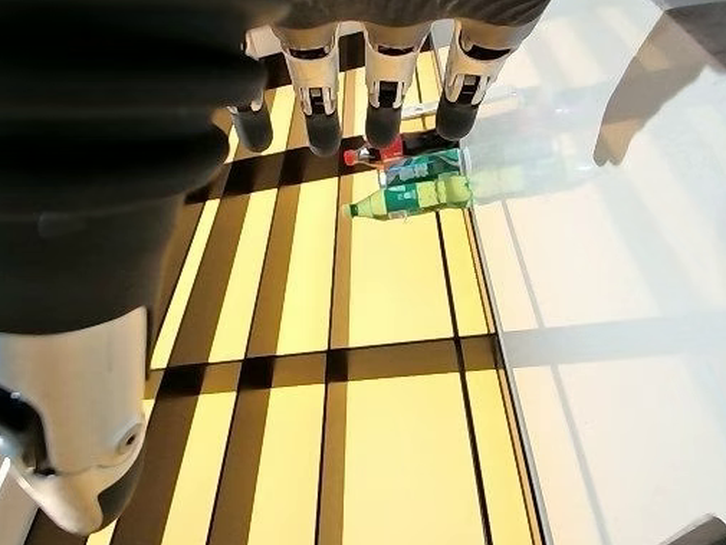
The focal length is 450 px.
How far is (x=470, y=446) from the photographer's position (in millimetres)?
741

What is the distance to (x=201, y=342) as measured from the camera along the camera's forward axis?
3.117 ft

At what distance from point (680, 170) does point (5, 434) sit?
17.8 centimetres

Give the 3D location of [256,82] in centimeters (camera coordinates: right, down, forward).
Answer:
(-1.7, -3.0, 7.0)

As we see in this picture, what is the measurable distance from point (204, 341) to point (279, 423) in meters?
0.264

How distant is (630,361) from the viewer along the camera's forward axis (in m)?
0.213

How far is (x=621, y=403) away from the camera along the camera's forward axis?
0.777 feet

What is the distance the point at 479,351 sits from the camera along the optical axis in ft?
2.711

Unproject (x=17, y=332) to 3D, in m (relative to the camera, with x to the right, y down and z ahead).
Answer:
(-0.051, 0.009, 0.064)

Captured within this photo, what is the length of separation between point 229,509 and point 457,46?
0.805 meters

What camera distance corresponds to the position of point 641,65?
0.152 m

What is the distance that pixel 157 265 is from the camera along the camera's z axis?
72 mm

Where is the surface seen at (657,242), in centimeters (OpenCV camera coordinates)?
(10.0, -1.0, 16.6)

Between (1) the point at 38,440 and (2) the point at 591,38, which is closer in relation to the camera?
(1) the point at 38,440

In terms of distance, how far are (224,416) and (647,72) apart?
84.5 centimetres

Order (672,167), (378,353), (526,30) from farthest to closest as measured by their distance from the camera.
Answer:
1. (378,353)
2. (672,167)
3. (526,30)

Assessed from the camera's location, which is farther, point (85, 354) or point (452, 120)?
point (452, 120)

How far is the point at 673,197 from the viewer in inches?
5.85

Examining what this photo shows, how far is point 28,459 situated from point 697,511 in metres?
0.208

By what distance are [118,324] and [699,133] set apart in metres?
0.148

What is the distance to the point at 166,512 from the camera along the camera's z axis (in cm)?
75.4

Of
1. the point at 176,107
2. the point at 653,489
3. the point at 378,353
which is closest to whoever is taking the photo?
the point at 176,107

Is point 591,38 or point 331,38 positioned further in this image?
point 591,38
